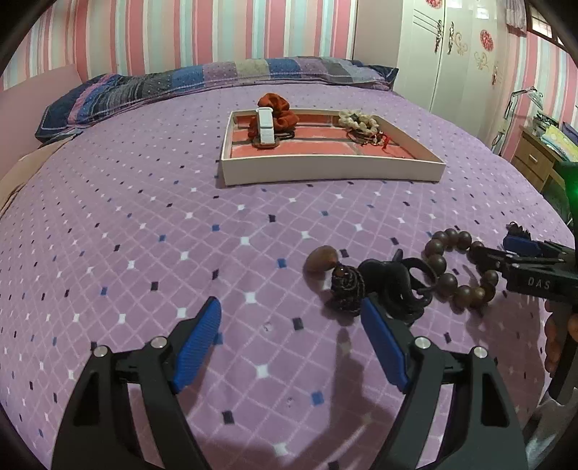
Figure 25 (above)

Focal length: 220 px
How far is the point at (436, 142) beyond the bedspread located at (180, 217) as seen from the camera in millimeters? Approximately 242 mm.
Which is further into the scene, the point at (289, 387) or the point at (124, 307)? That's the point at (124, 307).
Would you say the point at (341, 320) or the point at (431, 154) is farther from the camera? Looks like the point at (431, 154).
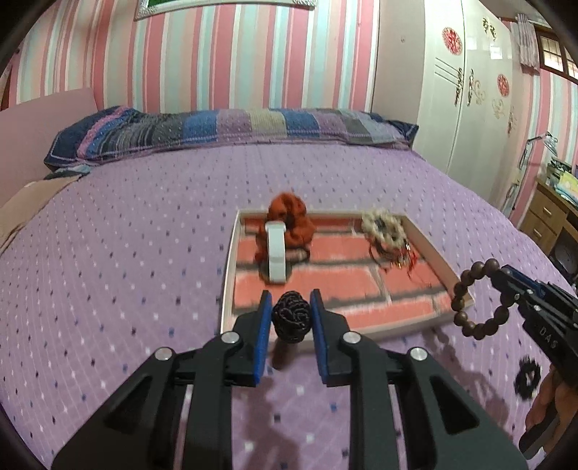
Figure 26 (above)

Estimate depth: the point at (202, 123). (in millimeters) Depth: 883 mm.
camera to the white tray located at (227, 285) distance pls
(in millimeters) Depth: 243 mm.
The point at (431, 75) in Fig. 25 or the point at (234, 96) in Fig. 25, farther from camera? The point at (431, 75) in Fig. 25 is further.
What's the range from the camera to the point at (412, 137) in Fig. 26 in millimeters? 1105 mm or so.
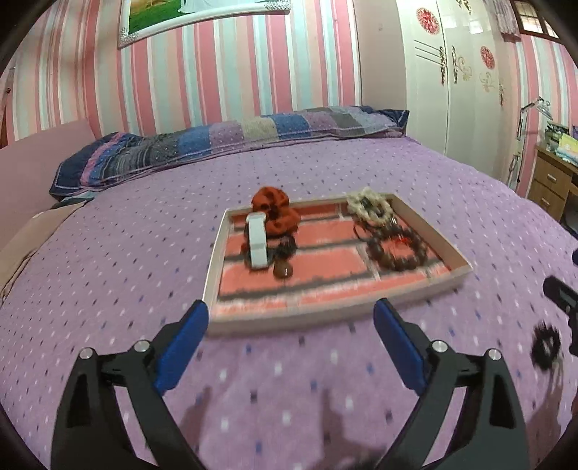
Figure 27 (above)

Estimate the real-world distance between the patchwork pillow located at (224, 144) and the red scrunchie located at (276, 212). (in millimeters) Close to 751 mm.
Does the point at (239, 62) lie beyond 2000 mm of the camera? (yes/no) no
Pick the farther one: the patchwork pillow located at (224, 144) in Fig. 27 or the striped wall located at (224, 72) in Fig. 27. The striped wall is more distant.
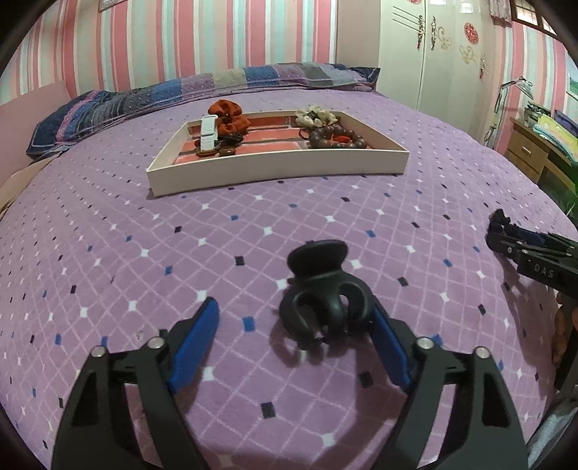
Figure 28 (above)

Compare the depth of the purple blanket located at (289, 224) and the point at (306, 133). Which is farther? the point at (306, 133)
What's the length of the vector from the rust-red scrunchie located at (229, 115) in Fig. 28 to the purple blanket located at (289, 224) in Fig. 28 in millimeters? It's about 302 mm.
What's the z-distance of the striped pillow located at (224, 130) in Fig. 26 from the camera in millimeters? Roughly 899 mm from the viewpoint.
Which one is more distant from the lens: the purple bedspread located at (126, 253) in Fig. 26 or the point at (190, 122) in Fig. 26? The point at (190, 122) in Fig. 26 is farther.
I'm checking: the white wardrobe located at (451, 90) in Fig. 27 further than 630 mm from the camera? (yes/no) yes
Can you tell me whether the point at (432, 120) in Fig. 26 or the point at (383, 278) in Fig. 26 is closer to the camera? The point at (383, 278) in Fig. 26 is closer to the camera.
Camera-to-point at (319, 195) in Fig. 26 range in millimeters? Around 518 mm.
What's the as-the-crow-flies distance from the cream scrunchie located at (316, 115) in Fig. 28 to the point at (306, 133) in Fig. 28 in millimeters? Roughly 65 mm in a straight line.
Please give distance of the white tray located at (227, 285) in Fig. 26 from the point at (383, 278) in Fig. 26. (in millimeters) My estimate is 219 mm.
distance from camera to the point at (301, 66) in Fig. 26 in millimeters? Close to 1269 mm.
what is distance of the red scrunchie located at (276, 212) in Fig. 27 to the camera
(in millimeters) Its depth is about 372 mm.
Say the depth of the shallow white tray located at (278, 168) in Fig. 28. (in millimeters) 234 mm or so.
